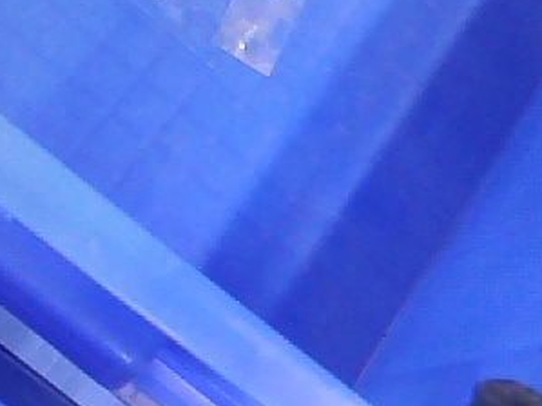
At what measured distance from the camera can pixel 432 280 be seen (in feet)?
1.225

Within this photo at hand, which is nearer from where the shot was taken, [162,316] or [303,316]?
[162,316]

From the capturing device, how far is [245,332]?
0.178 metres

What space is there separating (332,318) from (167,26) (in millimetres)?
140

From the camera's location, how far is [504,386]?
0.341 ft

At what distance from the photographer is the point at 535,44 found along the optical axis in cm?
44.2

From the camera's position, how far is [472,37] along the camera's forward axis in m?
0.431

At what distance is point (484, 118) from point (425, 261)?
78 millimetres

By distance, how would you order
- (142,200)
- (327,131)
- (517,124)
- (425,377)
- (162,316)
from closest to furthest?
(162,316) < (425,377) < (142,200) < (327,131) < (517,124)

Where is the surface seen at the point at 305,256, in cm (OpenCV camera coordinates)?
(1.4, 2.2, 36.9)

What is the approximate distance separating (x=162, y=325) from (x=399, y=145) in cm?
24.6

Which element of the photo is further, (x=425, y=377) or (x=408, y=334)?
(x=408, y=334)

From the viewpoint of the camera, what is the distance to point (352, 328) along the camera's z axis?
1.205 feet

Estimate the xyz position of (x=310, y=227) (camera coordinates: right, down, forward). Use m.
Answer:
(0.016, 0.010, 0.373)

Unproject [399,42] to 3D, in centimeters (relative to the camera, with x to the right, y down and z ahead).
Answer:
(5.7, -7.2, 41.6)

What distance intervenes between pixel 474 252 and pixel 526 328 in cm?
7.8

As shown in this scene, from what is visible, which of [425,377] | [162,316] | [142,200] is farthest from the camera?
[142,200]

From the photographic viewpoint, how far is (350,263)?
1.232ft

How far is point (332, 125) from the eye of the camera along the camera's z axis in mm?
391

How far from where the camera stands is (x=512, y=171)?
38.8 centimetres

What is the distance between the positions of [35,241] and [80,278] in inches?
0.47

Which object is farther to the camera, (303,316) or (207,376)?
(303,316)

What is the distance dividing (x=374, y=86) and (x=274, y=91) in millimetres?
48
